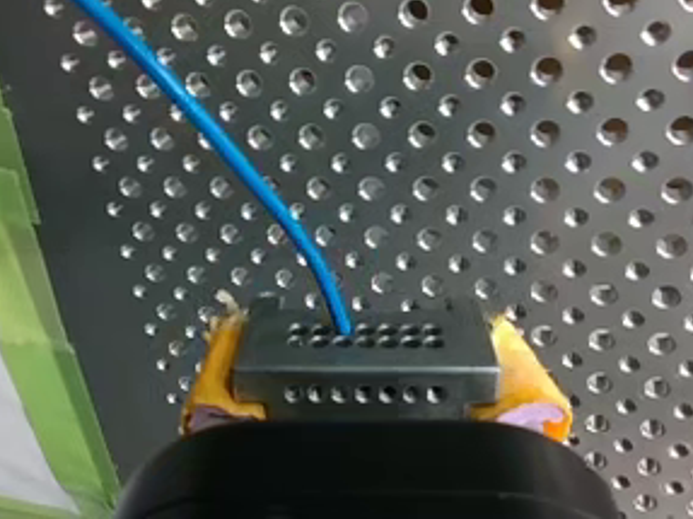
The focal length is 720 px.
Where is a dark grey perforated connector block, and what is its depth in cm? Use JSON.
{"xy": [411, 368], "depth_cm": 11.2}
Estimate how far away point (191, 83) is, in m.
0.26
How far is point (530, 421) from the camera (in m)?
0.12
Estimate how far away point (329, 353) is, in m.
0.12
